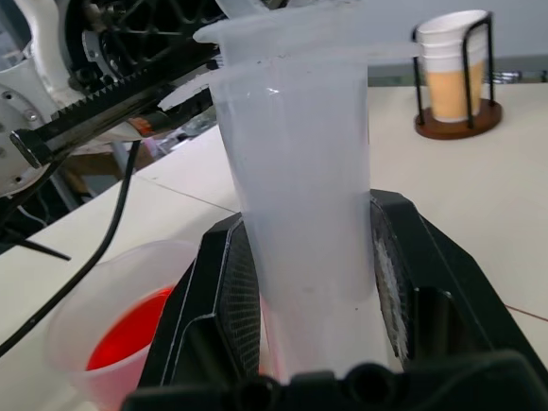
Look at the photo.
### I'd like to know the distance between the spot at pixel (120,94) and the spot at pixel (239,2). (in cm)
5.4 centimeters

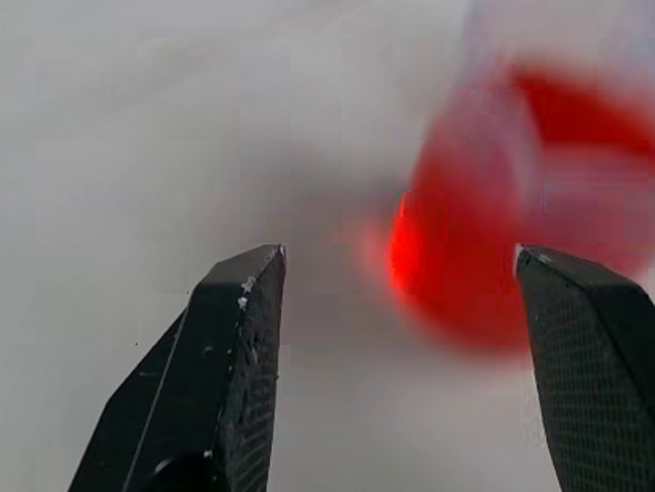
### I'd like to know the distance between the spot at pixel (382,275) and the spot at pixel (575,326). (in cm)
15.3 centimeters

